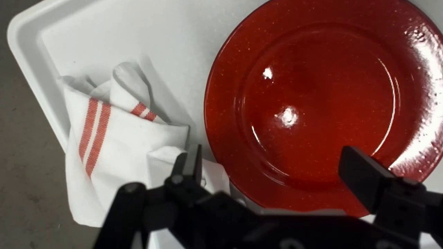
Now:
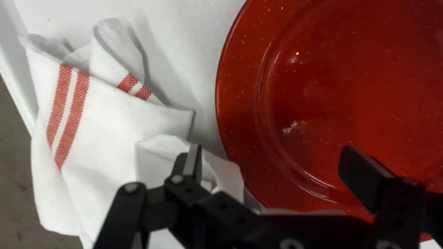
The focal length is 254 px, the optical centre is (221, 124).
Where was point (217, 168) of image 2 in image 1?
[207, 168]
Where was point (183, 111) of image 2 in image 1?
[180, 126]
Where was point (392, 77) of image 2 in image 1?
[334, 94]
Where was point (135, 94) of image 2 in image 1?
[144, 117]
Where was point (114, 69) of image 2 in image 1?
[128, 100]
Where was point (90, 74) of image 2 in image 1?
[111, 105]
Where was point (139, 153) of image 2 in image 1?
[150, 161]
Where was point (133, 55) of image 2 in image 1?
[141, 87]
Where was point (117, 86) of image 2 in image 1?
[131, 112]
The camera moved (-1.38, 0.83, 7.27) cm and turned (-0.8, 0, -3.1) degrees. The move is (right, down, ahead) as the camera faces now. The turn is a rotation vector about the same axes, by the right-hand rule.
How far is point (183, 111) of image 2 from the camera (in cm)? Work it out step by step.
Match in image 1: (180, 126)
Lens distortion: small
With the camera's turn undone = (180, 126) rotated by (0.8, 0, 3.1) degrees = (180, 120)
Disparity in y = 120 − 111 = 9 px, too small to triangulate
Estimated depth ≈ 22.4 cm
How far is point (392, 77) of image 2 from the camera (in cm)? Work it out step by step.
Match in image 1: (334, 94)
Lens distortion: small
With the camera's turn undone = (334, 94) rotated by (0.8, 0, 3.1) degrees = (336, 97)
Disparity in x = 336 − 392 = -56 px
Pixels from centre = 336 − 221 = 115 px
Depth = (focal length × move right − pixels from centre × move ahead) / disparity = (254 × (-1.38) − 115 × 7.27) / (-56) = (-350.52 − 836.05) / (-56) = -1186.57 / (-56) = 21.2 cm
